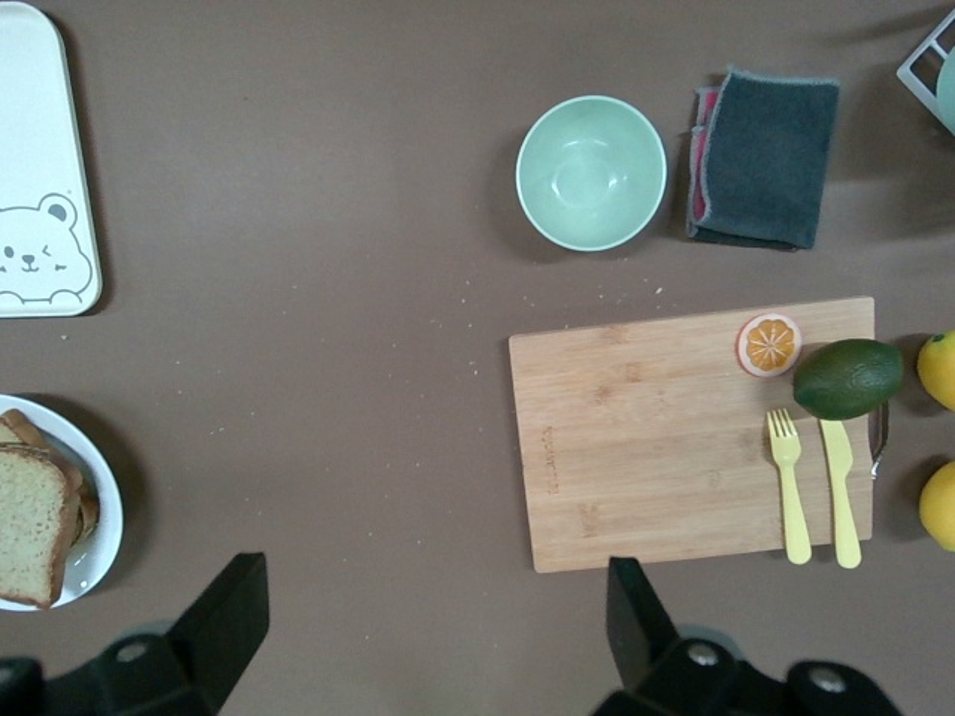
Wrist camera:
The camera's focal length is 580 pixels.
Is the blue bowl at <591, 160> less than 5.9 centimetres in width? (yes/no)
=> No
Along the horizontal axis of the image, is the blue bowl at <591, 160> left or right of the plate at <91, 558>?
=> Right
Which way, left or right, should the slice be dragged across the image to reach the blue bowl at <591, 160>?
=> Right
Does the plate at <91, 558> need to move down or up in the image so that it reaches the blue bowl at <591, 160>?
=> Up
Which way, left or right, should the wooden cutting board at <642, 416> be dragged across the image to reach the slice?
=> Left
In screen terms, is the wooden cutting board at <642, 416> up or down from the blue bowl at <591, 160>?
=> Down
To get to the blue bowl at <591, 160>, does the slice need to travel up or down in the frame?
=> Up
